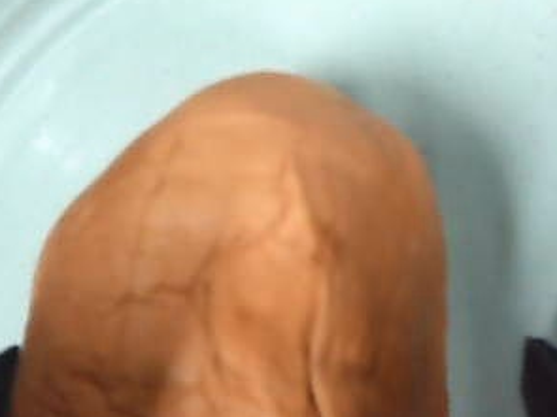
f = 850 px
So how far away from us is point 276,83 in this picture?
I'd estimate 0.11m.
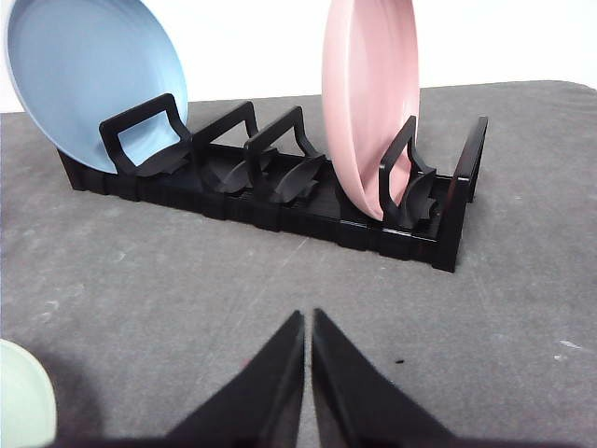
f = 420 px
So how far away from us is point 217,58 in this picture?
I'd estimate 0.67m.
